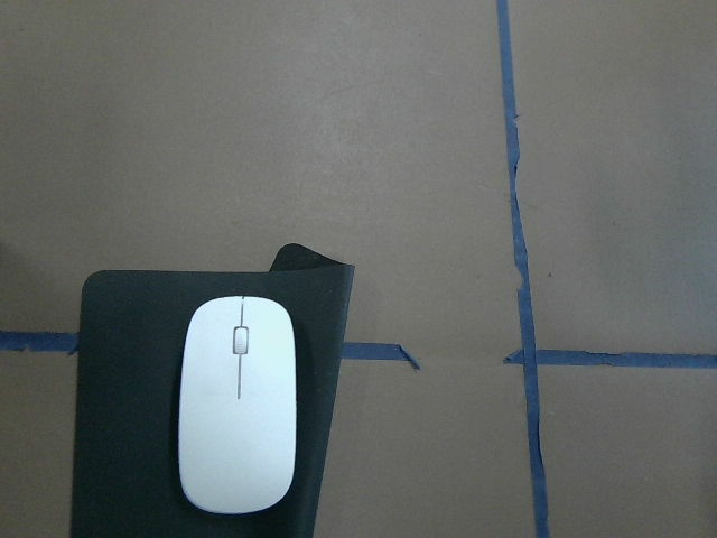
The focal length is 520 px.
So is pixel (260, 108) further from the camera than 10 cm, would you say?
yes
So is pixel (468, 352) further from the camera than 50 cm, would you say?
no
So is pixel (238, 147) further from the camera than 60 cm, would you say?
no
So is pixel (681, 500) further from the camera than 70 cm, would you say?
no
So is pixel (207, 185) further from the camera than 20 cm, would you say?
yes
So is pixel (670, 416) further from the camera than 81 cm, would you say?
no
